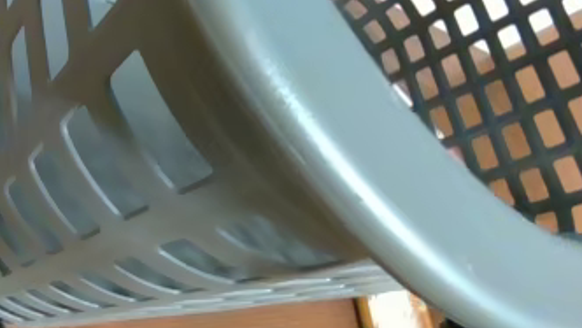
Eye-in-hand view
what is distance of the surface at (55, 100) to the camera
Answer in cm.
12 centimeters
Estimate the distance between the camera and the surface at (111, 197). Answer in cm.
12 centimeters
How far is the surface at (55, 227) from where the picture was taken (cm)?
14 centimeters
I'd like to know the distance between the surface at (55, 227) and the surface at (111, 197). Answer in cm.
3 centimeters
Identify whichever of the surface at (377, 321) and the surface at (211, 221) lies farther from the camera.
The surface at (377, 321)
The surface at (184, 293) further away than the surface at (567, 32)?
No
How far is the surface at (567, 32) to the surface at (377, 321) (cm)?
26 centimeters
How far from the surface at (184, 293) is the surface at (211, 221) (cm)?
6 centimeters
